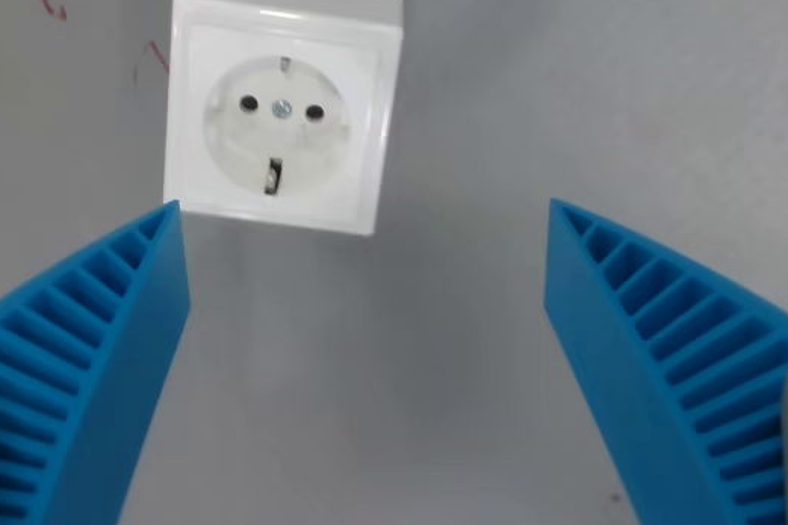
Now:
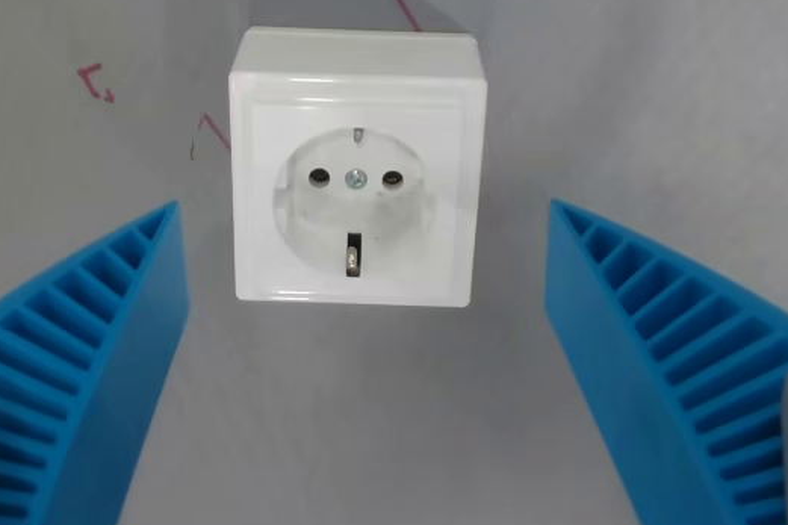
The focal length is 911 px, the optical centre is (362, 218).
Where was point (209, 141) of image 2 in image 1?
[152, 66]
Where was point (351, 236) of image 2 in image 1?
[273, 161]
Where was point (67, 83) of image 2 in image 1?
out of view
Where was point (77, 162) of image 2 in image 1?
[26, 74]
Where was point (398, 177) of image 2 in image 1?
[320, 112]
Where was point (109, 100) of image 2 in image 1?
[62, 17]
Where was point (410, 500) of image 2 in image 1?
[310, 423]
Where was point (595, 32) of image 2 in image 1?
[510, 3]
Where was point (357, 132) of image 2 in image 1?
[284, 61]
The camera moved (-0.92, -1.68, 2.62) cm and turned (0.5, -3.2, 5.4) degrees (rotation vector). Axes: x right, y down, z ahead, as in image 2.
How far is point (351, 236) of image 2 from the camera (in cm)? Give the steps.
Match in image 1: (273, 161)
Lens distortion: small
Corrected for the turn = (273, 161) rotated by (-0.5, 3.2, -5.4) degrees = (320, 175)
Parallax in y = 175 - 236 = -61 px
Pixels from centre = 175 - 218 = -43 px
Depth = (focal length * move down - pixels from centre * move ahead) / parallax = (911 * (-1.68) - (-43) * 2.62) / (-61) = (-1530.48 - (-112.66)) / (-61) = -1417.82 / (-61) = 23.2 cm
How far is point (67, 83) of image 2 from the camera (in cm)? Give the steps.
Match in image 1: out of view, so can't triangulate
Depth: about 25.9 cm
